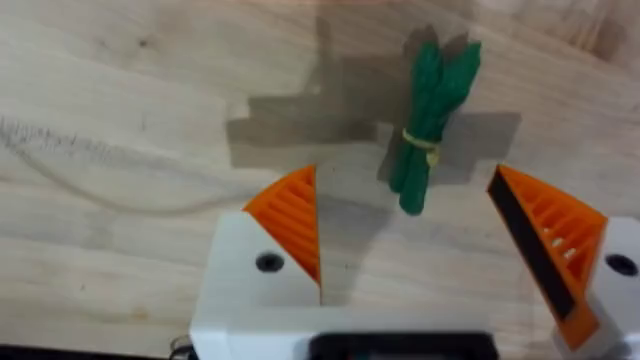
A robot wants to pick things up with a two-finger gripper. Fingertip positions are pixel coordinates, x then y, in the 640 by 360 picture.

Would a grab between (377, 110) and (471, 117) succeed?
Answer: Yes

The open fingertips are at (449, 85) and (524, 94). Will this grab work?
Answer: No

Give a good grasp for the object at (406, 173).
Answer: [[388, 121], [453, 134]]

